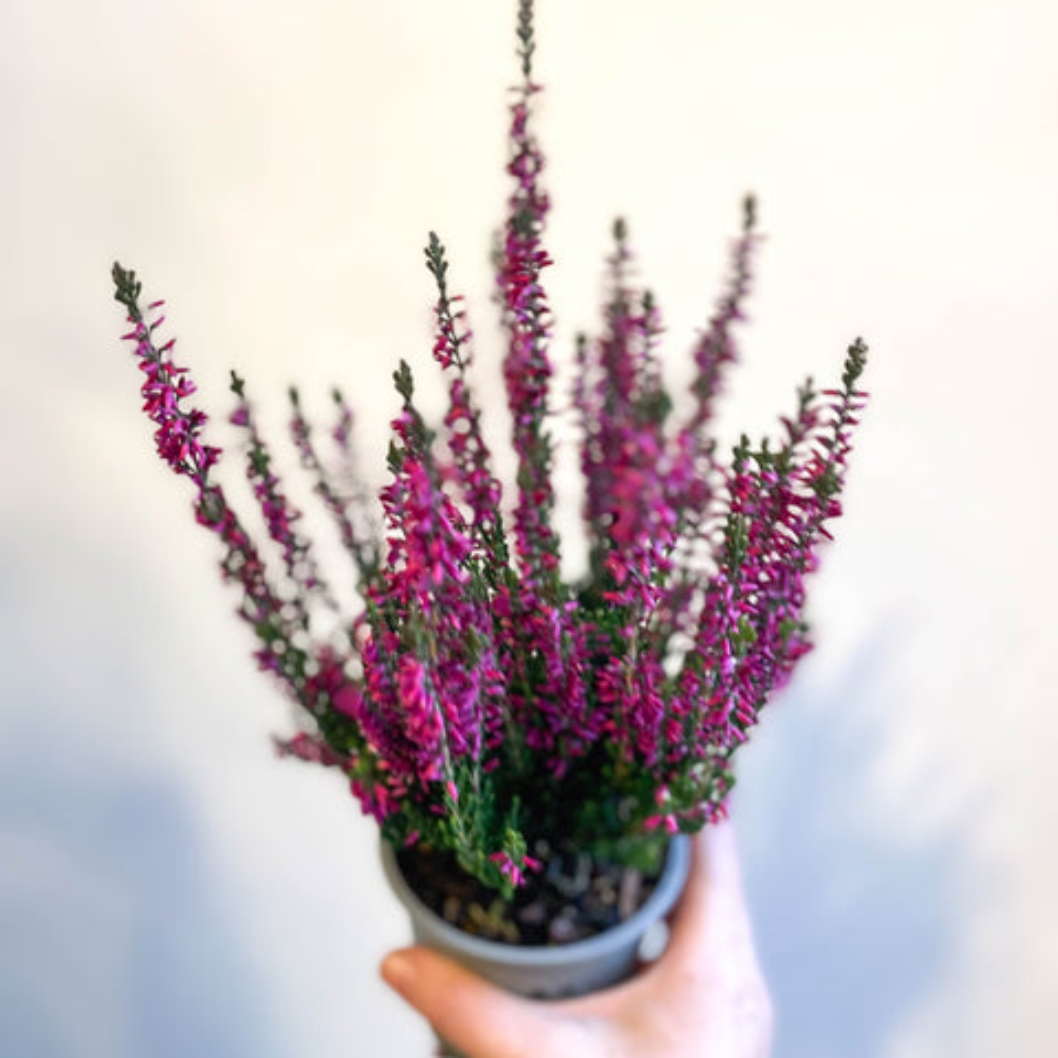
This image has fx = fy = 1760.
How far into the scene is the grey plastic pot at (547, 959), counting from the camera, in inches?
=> That's 23.6 inches.
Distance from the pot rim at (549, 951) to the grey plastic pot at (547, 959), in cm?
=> roughly 0.3 centimetres
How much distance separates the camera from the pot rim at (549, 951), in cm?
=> Roughly 60.2 centimetres.
